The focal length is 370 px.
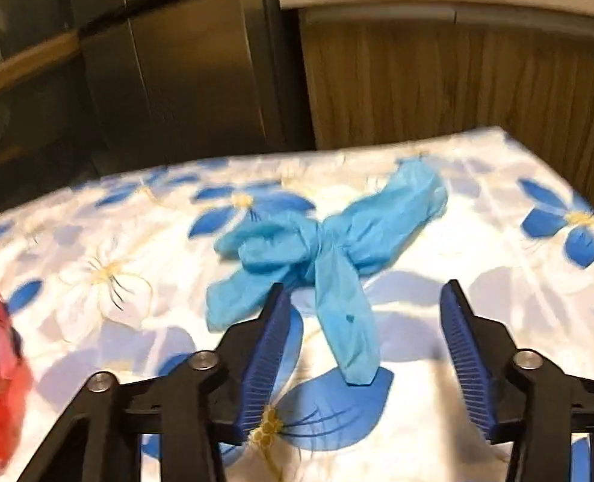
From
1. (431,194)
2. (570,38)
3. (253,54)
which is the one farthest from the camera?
(253,54)

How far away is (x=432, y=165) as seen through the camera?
0.305 m

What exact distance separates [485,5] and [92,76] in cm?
106.4

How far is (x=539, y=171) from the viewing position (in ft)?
0.848

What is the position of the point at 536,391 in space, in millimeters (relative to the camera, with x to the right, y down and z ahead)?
(48, 34, 60)

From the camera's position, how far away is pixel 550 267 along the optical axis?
176mm

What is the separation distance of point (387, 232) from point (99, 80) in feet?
3.492

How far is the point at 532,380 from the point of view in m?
0.063

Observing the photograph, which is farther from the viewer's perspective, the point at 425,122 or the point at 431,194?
the point at 425,122

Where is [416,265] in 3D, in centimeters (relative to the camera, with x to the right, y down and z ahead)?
(6.6, 1.5, 19.6)

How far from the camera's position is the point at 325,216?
9.85 inches

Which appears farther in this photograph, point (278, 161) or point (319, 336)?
point (278, 161)

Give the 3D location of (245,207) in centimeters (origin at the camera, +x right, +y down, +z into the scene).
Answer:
(-3.8, -2.4, 26.8)

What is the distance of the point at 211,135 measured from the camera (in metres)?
0.787

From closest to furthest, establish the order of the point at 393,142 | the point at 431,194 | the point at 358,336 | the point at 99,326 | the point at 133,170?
the point at 358,336 → the point at 99,326 → the point at 431,194 → the point at 393,142 → the point at 133,170

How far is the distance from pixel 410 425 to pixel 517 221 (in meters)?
0.166

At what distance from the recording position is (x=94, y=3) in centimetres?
72.8

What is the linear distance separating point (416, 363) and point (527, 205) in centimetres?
16.2

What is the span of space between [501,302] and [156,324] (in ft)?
0.591

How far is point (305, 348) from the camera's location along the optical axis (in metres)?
0.157

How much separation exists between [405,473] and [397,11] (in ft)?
2.213

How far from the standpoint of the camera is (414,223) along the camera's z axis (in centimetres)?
21.3

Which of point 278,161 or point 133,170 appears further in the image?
point 133,170
